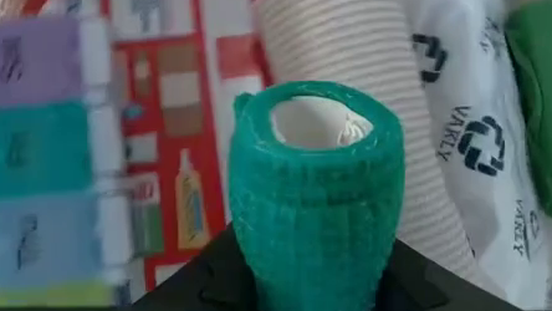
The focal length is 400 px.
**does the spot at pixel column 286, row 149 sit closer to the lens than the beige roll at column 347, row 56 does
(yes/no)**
yes

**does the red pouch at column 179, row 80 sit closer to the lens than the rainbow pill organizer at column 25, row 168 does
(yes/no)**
no

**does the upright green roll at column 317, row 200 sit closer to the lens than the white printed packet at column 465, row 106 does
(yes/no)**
yes

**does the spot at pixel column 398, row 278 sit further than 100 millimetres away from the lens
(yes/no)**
no

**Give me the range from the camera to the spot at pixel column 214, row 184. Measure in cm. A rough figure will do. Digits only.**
17

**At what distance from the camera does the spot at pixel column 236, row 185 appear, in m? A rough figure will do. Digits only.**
0.07

